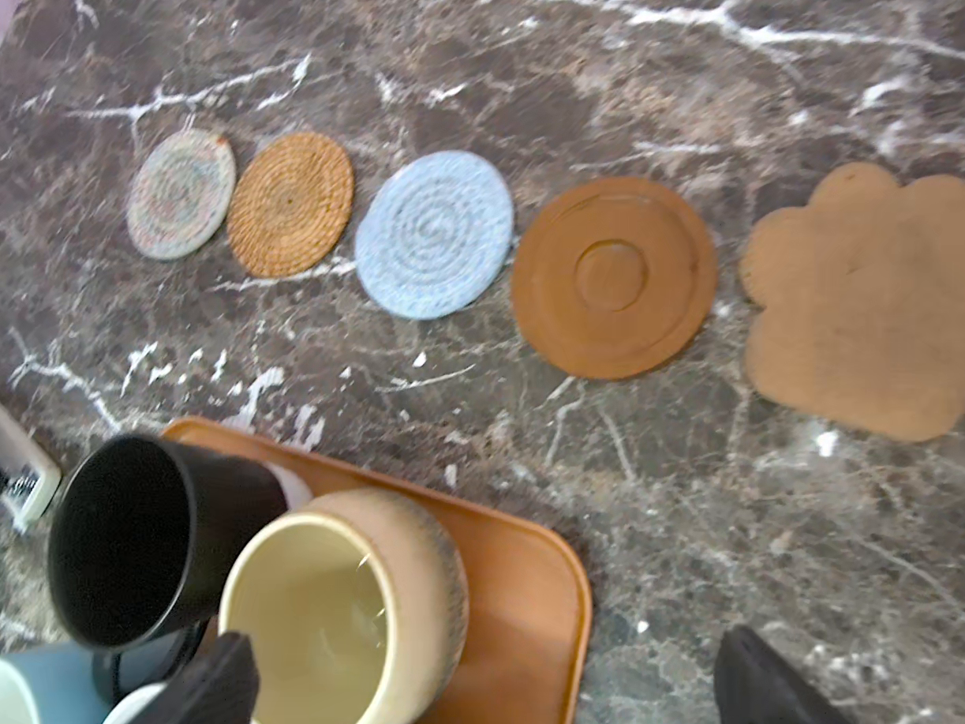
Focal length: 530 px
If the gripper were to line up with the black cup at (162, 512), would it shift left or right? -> Hmm, left.
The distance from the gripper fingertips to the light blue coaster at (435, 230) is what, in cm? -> approx 27.5 cm
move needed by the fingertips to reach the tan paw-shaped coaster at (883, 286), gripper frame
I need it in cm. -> It's 19.2 cm right, 0.3 cm up and 17.4 cm forward.
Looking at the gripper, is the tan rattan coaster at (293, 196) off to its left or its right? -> For the tan rattan coaster at (293, 196), it's left.
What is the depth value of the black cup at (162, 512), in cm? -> Estimated at 29.8 cm.
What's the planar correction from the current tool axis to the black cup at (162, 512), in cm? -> In the gripper's frame, pointing the fingers straight at the black cup at (162, 512) calls for a shift of 17.6 cm left and 11.9 cm down.
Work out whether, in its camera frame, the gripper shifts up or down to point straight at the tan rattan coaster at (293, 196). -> Nudge it up.
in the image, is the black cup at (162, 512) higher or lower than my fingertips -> The black cup at (162, 512) is higher in the image.
